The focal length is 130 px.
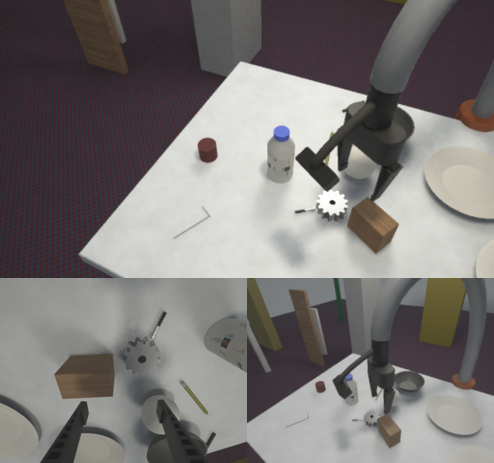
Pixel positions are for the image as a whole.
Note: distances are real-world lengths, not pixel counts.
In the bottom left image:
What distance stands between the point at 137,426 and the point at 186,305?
0.255 m

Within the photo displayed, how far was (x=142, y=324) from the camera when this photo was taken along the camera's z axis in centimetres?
19.4

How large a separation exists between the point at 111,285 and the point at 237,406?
33.3 centimetres

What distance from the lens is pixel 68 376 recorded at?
6.42 inches

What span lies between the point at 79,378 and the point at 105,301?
110 mm

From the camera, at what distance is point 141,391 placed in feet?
0.833

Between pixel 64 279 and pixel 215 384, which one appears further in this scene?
pixel 215 384

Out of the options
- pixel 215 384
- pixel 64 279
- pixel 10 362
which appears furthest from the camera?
pixel 215 384

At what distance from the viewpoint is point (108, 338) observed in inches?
8.01

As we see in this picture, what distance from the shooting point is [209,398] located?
0.265 meters

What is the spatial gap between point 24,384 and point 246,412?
17.99 inches

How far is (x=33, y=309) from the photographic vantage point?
0.599ft

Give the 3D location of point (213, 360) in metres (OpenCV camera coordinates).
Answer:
(0.153, -0.017, 0.225)

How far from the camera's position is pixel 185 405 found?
0.273m

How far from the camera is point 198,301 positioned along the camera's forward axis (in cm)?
18.1

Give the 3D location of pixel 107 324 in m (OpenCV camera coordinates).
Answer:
(-0.024, -0.068, 0.194)

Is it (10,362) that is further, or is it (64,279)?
(10,362)
